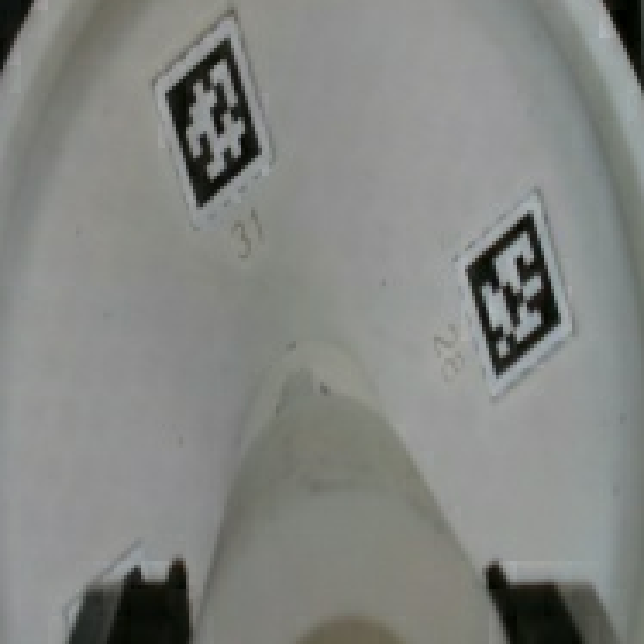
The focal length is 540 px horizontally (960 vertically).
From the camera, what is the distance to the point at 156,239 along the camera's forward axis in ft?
0.582

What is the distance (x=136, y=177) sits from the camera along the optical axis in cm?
17.6

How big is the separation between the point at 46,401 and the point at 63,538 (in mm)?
27

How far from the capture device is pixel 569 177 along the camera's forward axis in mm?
178

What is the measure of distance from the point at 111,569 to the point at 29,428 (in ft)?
0.125

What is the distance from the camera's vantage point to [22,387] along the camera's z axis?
7.01 inches

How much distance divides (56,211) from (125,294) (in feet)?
0.088

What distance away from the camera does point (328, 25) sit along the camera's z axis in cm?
17.5

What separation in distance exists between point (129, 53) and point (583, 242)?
0.492ft

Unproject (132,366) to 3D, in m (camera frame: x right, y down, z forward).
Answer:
(-0.063, 0.008, 0.179)

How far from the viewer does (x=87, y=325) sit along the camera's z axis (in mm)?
178

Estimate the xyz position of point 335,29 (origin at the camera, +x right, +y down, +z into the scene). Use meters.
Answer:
(0.004, -0.053, 0.175)

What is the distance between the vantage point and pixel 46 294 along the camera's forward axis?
0.177 metres

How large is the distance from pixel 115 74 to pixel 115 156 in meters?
0.015

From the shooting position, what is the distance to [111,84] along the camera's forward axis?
0.571ft

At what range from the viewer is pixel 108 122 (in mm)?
175

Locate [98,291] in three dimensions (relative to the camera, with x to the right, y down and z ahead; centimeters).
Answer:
(-7.4, -0.6, 17.8)
